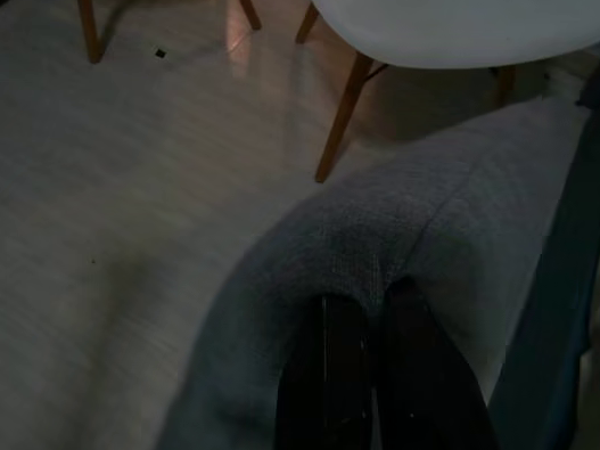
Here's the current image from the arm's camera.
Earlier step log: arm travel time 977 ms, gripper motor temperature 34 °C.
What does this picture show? It is a dim view of a dark gripper against a grey fabric item, with a pale floor and a white seat on wooden legs beyond it.
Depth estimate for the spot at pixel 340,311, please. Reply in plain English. The depth of the spot at pixel 340,311 is 3.5 inches.
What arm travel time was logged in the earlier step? The logged arm travel time was 977 ms.
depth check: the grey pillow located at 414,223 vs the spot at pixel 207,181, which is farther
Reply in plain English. For the grey pillow located at 414,223 versus the spot at pixel 207,181, the deeper object is the spot at pixel 207,181.
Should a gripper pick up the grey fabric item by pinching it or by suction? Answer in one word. Pinching
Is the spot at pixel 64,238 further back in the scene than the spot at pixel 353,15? Yes.
